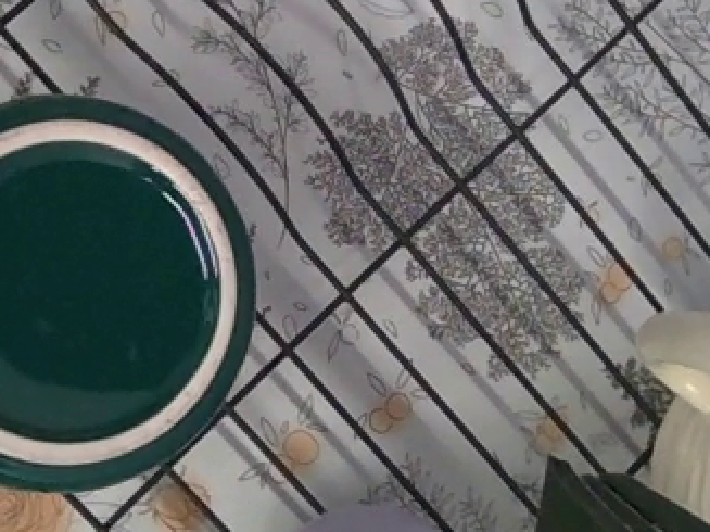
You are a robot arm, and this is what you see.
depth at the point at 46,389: 0.181 m.
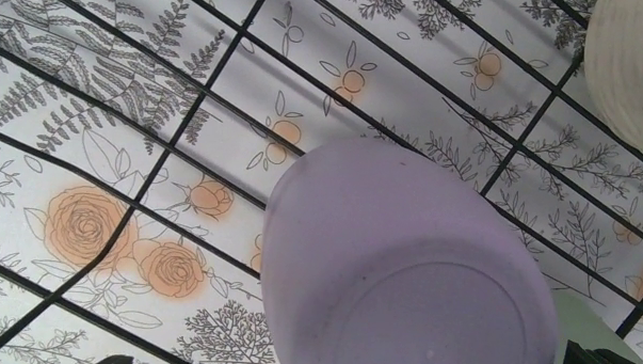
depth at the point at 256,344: 0.224 m.
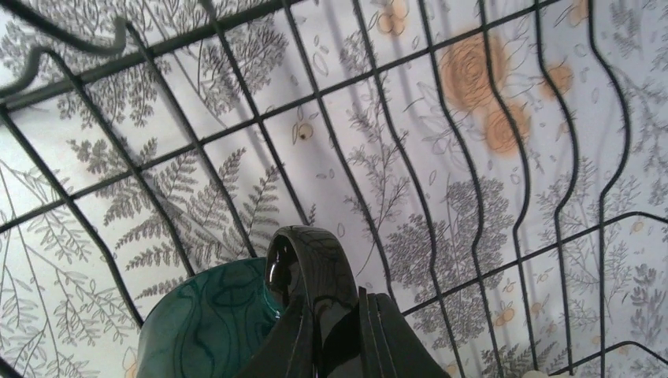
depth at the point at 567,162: 0.212 m.
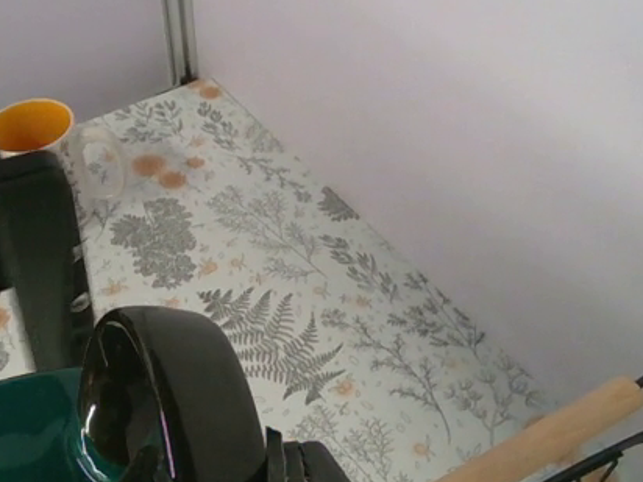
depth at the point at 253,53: 0.771 m.
